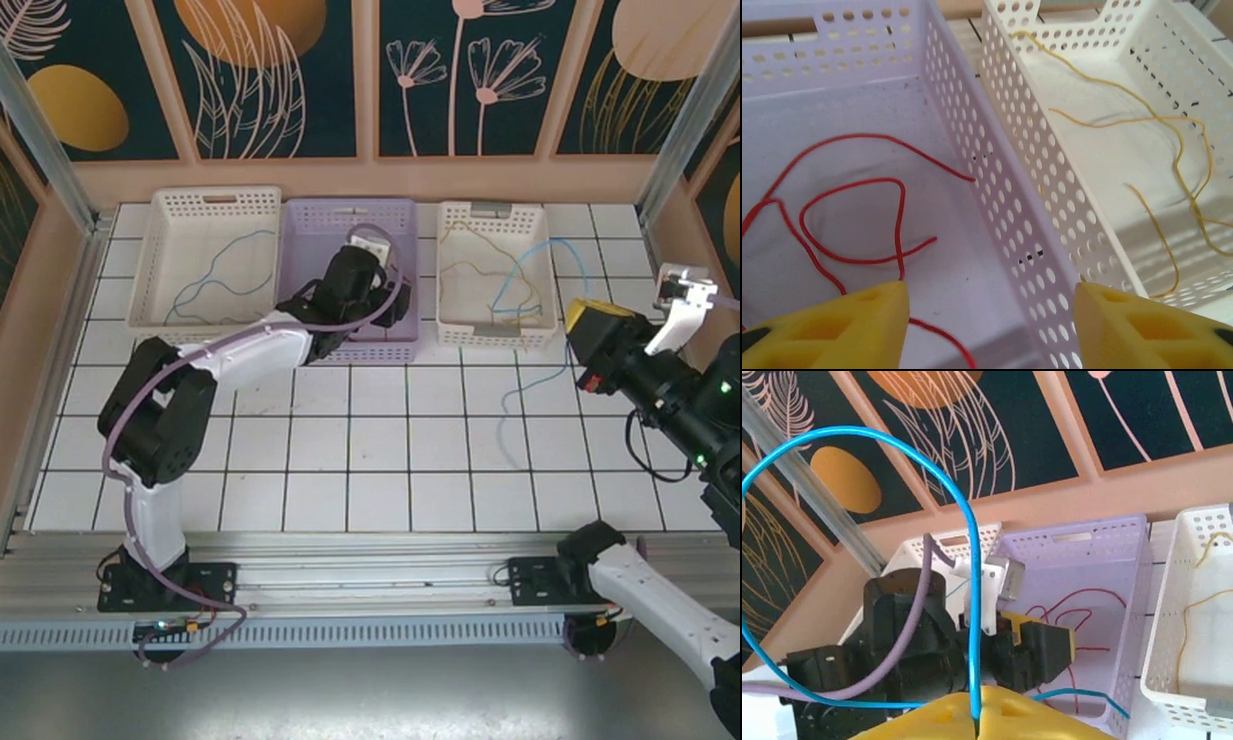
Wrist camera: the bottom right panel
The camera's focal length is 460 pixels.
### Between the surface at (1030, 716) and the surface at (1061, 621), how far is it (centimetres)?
It's about 64.9 centimetres.

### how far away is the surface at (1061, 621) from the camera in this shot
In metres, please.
It's roughly 0.714 metres from the lens.

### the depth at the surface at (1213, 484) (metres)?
It's roughly 0.709 metres from the lens.

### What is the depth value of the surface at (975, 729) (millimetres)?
I'd say 74 millimetres.

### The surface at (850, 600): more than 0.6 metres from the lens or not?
yes

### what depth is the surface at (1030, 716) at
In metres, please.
I'd say 0.079 metres.

